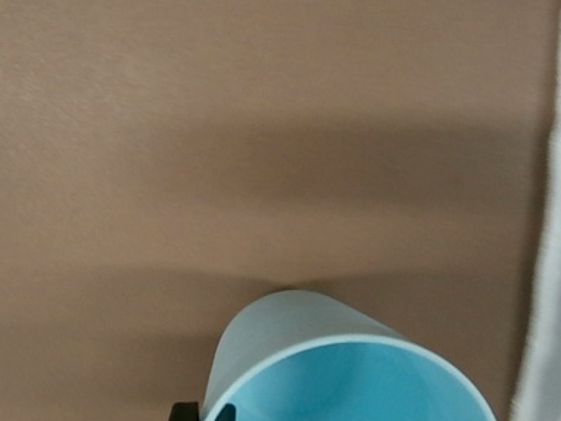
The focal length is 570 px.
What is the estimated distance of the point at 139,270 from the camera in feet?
0.694

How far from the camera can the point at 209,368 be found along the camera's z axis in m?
0.219

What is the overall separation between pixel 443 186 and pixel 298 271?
0.062m

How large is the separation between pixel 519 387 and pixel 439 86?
123 millimetres

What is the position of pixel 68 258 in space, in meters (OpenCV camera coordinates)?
(-0.080, 0.018, 0.209)

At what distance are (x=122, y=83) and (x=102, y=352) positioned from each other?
102 mm

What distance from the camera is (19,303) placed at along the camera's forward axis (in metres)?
0.210

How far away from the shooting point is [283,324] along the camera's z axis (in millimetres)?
168

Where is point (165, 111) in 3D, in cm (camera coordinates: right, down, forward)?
(-4.1, -3.6, 20.5)

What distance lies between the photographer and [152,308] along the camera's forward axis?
0.214m

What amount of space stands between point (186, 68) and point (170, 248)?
0.214ft

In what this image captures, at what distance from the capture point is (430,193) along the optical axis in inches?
8.52

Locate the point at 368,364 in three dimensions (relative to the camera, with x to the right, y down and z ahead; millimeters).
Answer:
(34, 59, 219)

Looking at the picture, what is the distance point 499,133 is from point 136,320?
0.152 m

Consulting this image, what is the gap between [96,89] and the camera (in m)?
0.202

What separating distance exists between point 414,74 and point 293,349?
4.62 inches

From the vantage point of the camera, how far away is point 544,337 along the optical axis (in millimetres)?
227

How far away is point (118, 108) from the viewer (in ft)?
0.667
